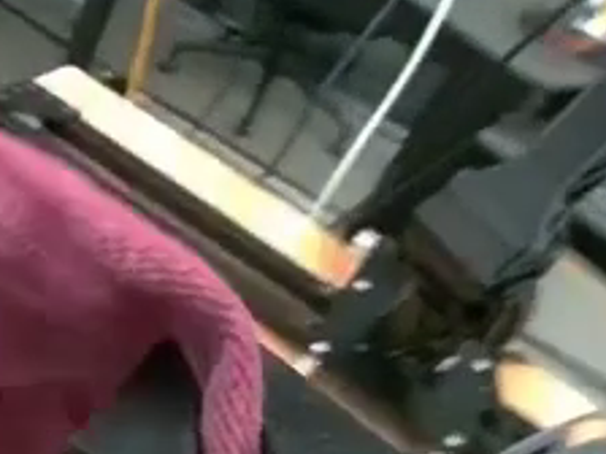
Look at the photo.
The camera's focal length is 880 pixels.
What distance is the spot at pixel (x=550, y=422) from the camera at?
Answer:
0.706 m
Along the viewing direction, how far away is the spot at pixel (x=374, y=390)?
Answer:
0.654 m
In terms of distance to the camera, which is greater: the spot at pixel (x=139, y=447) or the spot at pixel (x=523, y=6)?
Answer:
the spot at pixel (x=523, y=6)
